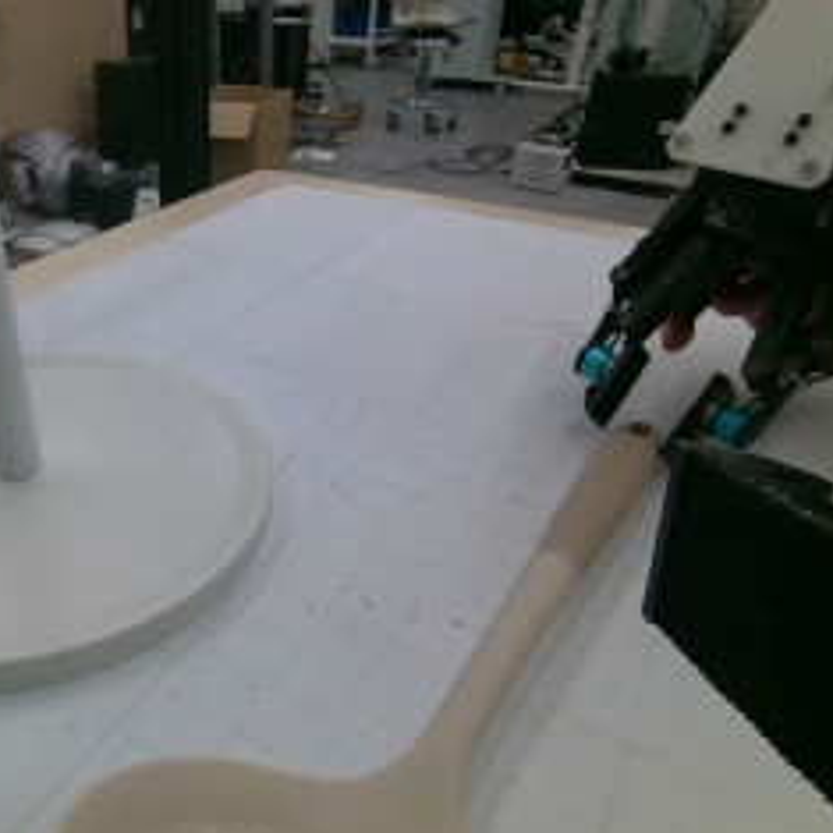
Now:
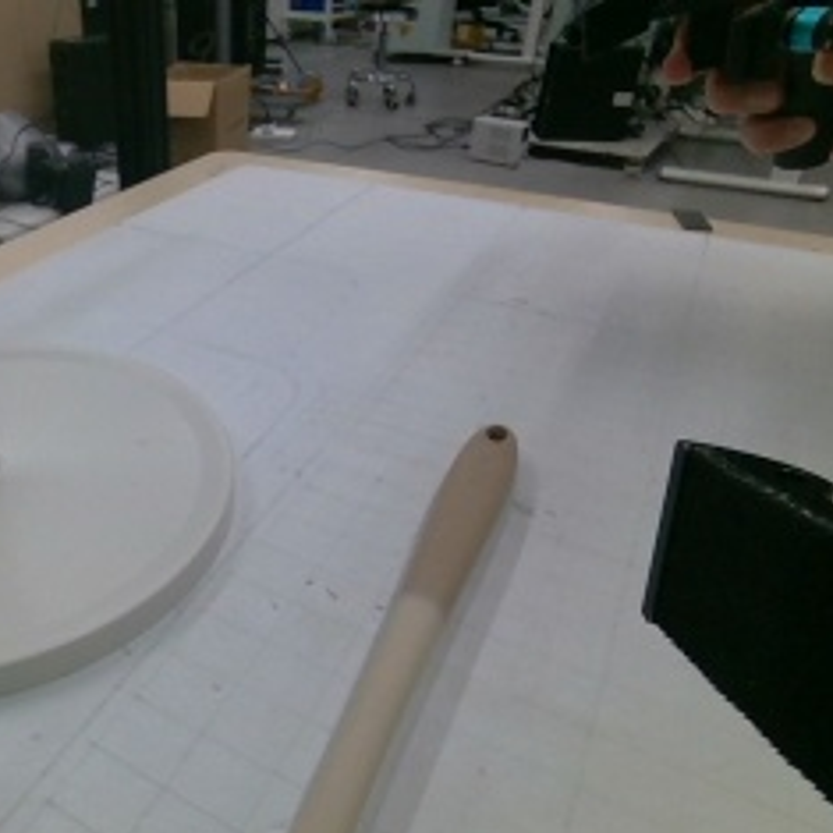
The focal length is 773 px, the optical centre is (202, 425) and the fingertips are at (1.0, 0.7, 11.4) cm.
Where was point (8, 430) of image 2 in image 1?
[50, 433]
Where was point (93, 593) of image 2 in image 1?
[131, 592]
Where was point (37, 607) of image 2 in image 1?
[74, 604]
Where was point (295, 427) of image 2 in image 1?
[333, 439]
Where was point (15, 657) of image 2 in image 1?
[53, 650]
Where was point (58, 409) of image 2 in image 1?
[99, 414]
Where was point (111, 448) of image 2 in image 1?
[151, 453]
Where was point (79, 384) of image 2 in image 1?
[120, 391]
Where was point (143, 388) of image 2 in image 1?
[183, 396]
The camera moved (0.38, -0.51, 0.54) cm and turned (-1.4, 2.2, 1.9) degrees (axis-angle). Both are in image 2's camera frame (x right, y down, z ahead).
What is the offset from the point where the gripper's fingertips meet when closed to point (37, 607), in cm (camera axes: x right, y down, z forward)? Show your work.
Same point in image 1: (74, 604)
Lens distortion: small, but there's too little parallax to triangulate reliably
Depth ~ 24.7 cm
Right of the camera = (x - centre x) * depth / focal length = (37 - 202) * 24.7 / 773 = -5.3 cm
Down from the camera = (y - centre y) * depth / focal length = (607 - 425) * 24.7 / 773 = 5.8 cm
Offset = (right, down, depth) - fingertips = (-5.3, 5.8, 24.7) - (1.0, 0.7, 11.4) = (-6.3, 5.1, 13.3) cm
Between the fingers? no
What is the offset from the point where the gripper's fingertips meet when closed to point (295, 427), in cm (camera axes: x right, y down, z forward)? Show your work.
Same point in image 1: (333, 439)
Lens distortion: small
Corrected for the turn = (333, 439) rotated by (1.4, -2.2, -1.9) degrees = (303, 416)
Shift in y = 416 - 427 = -11 px
Pixels from centre = 416 - 425 = -9 px
Depth = (focal length * move down - pixels from centre * move ahead) / shift = (773 * (-0.51) - (-9) * 0.54) / (-11) = (-394.23 - (-4.86)) / (-11) = -389.37 / (-11) = 35.4 cm
Right of the camera = (x - centre x) * depth / focal length = (295 - 202) * 35.4 / 773 = 4.3 cm
Down from the camera = (y - centre y) * depth / focal length = (427 - 425) * 35.4 / 773 = 0.1 cm
Offset = (right, down, depth) - fingertips = (4.3, 0.1, 35.4) - (1.0, 0.7, 11.4) = (3.3, -0.6, 24.0) cm
Between the fingers? no
